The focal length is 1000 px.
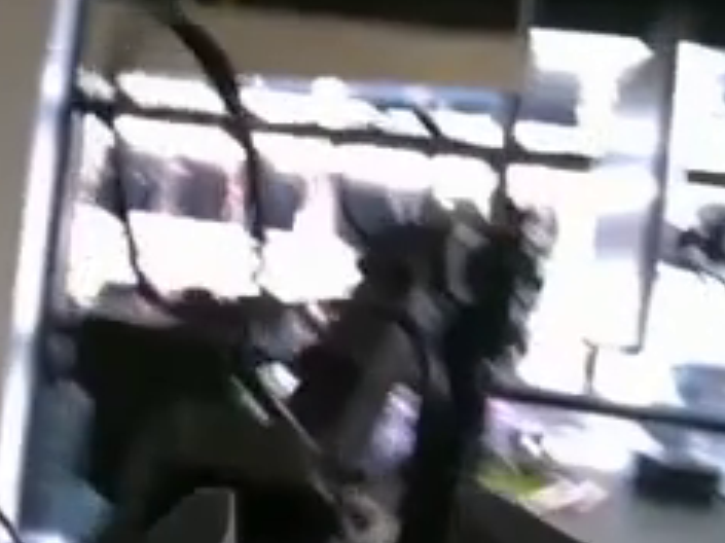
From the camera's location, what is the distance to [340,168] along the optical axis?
348.9cm

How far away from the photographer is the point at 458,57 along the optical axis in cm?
346.3

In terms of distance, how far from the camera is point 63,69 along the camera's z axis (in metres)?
3.364

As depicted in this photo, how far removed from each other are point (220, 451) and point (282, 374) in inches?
1.78

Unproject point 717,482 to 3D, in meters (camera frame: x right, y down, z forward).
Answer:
(0.472, 0.286, 1.379)

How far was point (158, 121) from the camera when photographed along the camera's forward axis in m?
3.460

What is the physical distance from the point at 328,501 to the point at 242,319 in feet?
0.221

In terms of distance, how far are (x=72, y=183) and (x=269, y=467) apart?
3.386m

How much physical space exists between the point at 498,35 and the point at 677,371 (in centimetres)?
124.5

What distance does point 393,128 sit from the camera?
11.409 feet

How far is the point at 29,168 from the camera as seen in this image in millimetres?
3274

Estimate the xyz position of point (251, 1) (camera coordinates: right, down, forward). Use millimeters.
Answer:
(-389, -910, 3479)

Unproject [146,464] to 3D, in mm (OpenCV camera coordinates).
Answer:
(-59, 53, 267)

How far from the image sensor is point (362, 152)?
3.485 metres

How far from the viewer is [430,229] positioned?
476mm

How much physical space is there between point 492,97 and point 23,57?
5.089 feet

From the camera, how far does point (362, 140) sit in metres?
3.481
